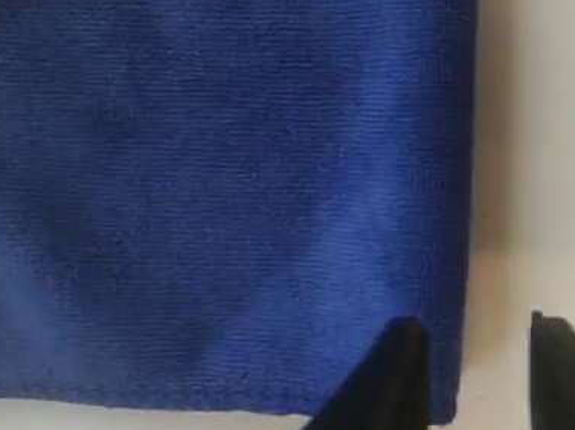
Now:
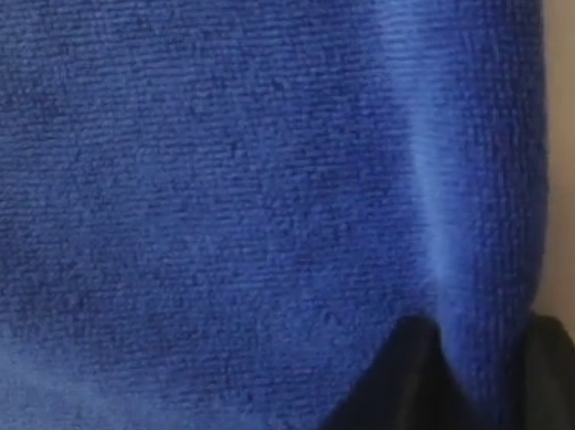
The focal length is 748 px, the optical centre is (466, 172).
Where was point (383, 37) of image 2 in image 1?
[363, 106]
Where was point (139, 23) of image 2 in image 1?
[197, 81]
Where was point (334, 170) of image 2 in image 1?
[323, 190]
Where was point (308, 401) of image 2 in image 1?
[291, 354]
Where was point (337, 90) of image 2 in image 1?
[327, 139]
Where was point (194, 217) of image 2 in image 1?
[221, 218]
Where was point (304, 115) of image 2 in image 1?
[305, 151]
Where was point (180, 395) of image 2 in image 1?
[199, 345]
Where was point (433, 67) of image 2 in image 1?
[397, 126]
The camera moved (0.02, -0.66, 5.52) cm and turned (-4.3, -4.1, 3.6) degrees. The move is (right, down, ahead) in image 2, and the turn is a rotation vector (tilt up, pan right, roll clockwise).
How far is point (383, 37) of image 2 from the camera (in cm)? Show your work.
Same point in image 1: (363, 106)
Lens distortion: small
Without the rotation = (363, 106) rotated by (4.3, 4.1, -3.6) degrees = (411, 55)
Shift in x = 411 - 383 = 28 px
Pixels from centre = 411 - 466 = -55 px
Depth = (focal length · move right - pixels from centre · move ahead) / shift = (748 · 0.02 - (-55) · 5.52) / 28 = (14.96 - (-303.6)) / 28 = 318.56 / 28 = 11.4 cm
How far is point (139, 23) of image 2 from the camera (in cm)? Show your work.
Same point in image 1: (197, 81)
Lens distortion: small
Without the rotation = (197, 81) rotated by (4.3, 4.1, -3.6) degrees = (247, 42)
Shift in x = 247 - 139 = 108 px
Pixels from centre = 247 - 466 = -219 px
Depth = (focal length · move right - pixels from centre · move ahead) / shift = (748 · 0.02 - (-219) · 5.52) / 108 = (14.96 - (-1208.88)) / 108 = 1223.84 / 108 = 11.3 cm
